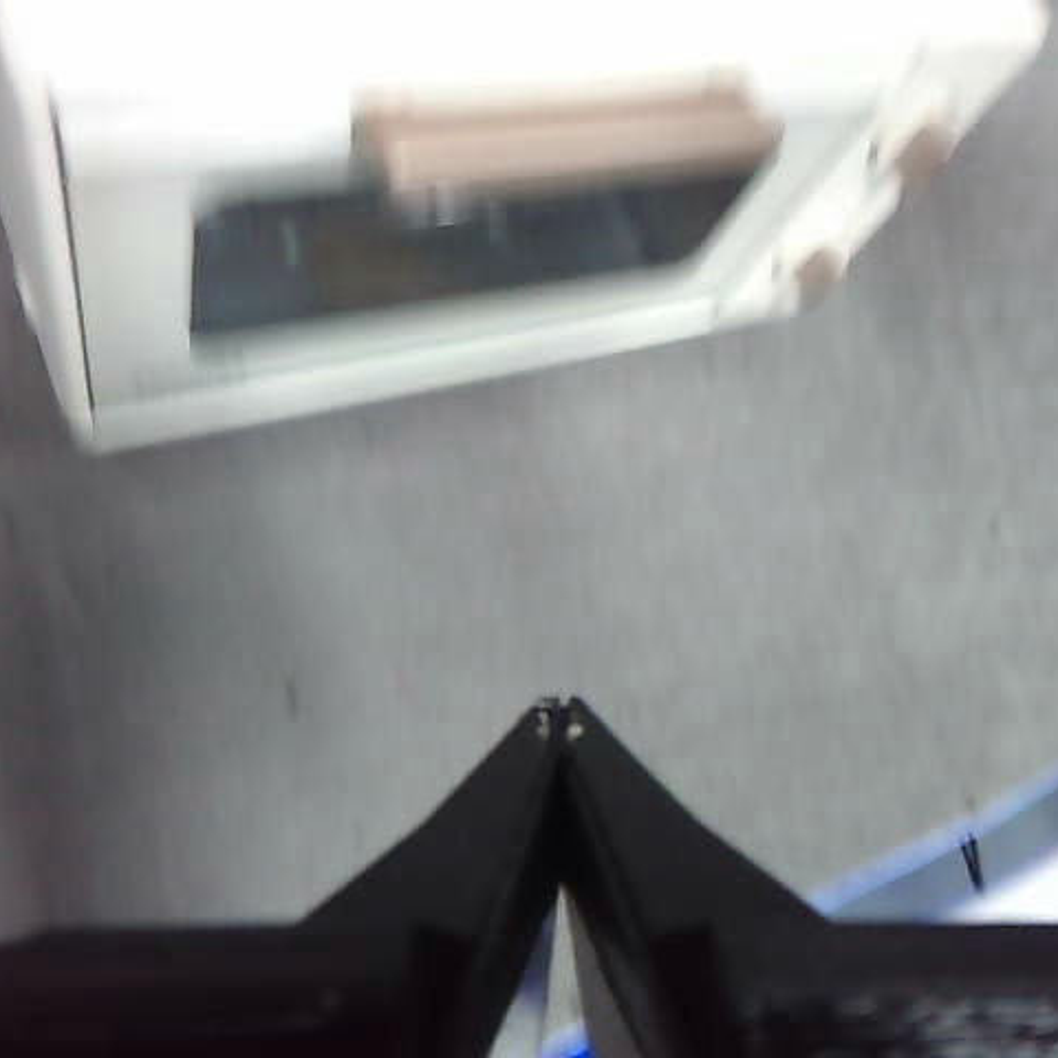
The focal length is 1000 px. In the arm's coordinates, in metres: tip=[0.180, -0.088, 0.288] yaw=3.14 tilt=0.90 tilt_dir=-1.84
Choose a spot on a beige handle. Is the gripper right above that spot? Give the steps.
Beige handle: at (525, 144)
Spot straight below the gripper: (322, 976)
Gap right in the picture ≈ 0.014 m
Gap up in the picture ≈ 0.197 m
Picture right, in the arm's axes = (cos(yaw), sin(yaw)) = (cos(3.14), sin(3.14)) = (-1.000, 0.002)
Picture up, in the arm's axes = (-sin(yaw), cos(yaw)) = (-0.002, -1.000)
Move = gap right · picture right + gap up · picture up = 0.014 · (-1.000, 0.002) + 0.197 · (-0.002, -1.000) = (-0.014, -0.197) m
Goal = tip + move = (0.180, -0.088) + (-0.014, -0.197) = (0.166, -0.285) m
Length of the move = √((-0.014)² + (-0.197)²) = 0.197 m
Lined up (within 0.02 m)? 0.197 ≥ 0.02, so no
